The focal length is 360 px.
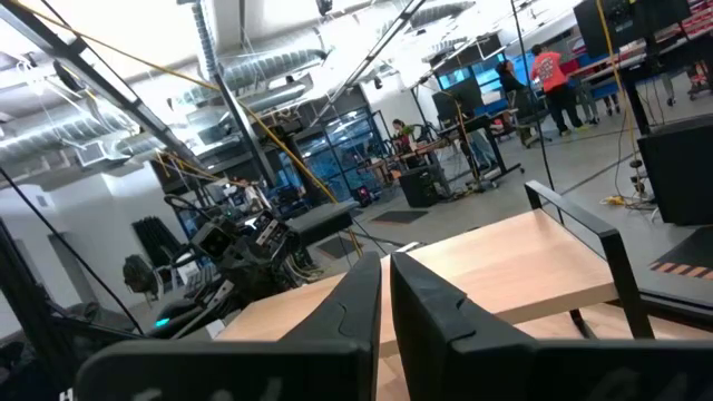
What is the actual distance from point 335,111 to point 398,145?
1.027 metres

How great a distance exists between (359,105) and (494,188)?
2220 millimetres

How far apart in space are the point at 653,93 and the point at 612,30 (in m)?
2.955

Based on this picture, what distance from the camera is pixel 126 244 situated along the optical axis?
15.167ft

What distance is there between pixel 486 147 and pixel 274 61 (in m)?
2.800

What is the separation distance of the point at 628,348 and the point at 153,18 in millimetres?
3989

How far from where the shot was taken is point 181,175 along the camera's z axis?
4.692 m

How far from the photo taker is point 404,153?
508.2 cm

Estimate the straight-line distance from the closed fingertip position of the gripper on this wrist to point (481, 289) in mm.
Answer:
201

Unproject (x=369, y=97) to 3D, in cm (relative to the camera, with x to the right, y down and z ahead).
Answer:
(23.0, -149.4, 515.8)

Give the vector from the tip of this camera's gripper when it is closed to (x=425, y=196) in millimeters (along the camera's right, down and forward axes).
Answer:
(931, -92, 4633)

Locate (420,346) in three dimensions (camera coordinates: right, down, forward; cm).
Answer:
(1.5, 3.2, 7.9)

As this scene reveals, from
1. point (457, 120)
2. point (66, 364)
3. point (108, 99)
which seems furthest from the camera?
point (457, 120)

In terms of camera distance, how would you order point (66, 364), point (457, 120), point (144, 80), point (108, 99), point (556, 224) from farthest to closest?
point (457, 120)
point (144, 80)
point (108, 99)
point (66, 364)
point (556, 224)

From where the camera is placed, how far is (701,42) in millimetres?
2086

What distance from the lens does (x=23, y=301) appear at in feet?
1.828

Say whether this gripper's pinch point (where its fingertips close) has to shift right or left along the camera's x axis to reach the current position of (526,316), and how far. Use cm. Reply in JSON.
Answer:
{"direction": "right", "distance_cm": 10.4}

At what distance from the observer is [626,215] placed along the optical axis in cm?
240.6

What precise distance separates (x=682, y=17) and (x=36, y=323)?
3.027m

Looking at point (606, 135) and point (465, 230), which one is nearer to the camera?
point (465, 230)

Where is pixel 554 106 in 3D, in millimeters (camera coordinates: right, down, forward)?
(2593, -1236, 4628)

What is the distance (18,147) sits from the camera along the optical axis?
3.809 meters

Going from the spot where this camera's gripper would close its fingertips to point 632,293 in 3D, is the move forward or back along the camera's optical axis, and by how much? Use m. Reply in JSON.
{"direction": "forward", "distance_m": 0.109}

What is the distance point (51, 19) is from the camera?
5.830 feet

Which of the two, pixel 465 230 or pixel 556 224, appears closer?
pixel 556 224

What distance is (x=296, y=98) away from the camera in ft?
16.608
